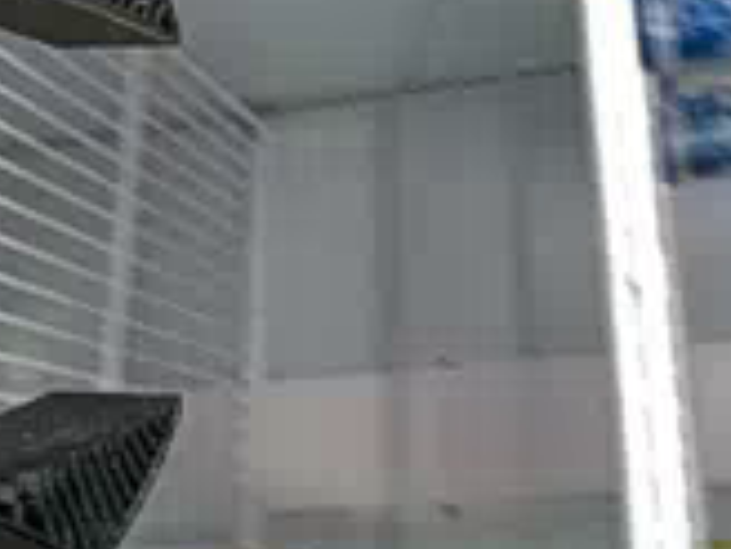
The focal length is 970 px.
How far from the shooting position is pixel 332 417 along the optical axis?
0.651 m

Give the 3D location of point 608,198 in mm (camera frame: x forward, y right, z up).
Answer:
(269, 69, 22)

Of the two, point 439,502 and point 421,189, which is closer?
point 439,502

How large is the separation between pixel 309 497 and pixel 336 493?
0.019 meters

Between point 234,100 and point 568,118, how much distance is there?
23.0cm

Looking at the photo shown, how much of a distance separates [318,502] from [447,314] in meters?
0.147

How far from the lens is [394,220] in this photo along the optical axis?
0.683m

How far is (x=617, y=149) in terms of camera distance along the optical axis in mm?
274

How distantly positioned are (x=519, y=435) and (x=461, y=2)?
266 millimetres

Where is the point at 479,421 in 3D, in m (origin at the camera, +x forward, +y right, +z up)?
(0.615, 0.073, -0.093)

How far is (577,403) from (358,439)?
0.473 ft

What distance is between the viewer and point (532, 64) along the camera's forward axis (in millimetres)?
625

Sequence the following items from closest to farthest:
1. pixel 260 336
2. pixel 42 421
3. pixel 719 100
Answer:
1. pixel 42 421
2. pixel 719 100
3. pixel 260 336

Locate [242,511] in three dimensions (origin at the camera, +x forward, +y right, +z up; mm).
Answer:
(648, -76, -151)

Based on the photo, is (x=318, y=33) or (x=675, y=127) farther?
(x=318, y=33)

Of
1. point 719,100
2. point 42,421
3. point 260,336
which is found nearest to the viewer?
point 42,421

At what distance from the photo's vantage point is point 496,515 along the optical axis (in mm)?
609

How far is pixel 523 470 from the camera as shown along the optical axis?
1.963ft

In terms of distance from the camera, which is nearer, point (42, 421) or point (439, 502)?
point (42, 421)

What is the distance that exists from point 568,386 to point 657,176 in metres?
0.184

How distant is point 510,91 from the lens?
660 mm

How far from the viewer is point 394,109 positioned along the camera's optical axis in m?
0.690

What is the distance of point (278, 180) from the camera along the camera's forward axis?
71.4 cm
